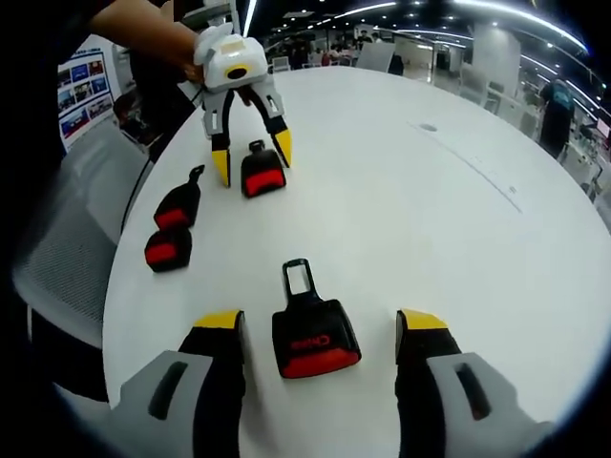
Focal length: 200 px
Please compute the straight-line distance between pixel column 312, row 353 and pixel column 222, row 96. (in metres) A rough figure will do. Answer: 0.29
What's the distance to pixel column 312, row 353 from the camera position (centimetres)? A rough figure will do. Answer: 10
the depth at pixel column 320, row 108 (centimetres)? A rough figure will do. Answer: 44
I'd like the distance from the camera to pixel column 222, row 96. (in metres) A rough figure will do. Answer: 0.20
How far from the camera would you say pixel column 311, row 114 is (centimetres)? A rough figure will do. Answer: 42
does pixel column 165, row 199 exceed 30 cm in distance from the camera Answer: nope
